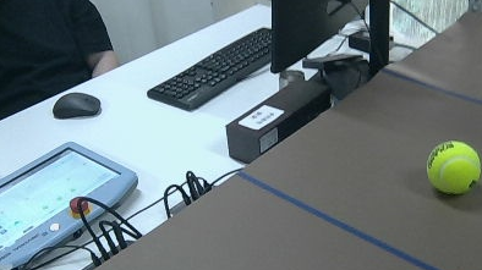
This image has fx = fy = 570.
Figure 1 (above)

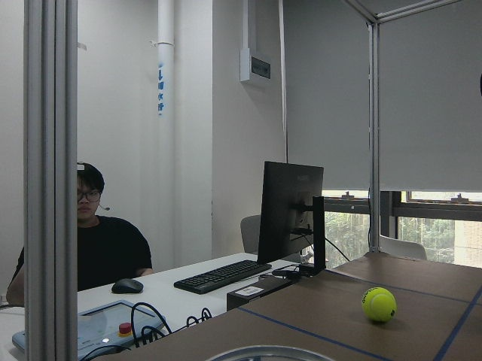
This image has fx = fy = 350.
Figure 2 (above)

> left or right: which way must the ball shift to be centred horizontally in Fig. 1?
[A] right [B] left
B
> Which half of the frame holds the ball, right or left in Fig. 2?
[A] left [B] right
B
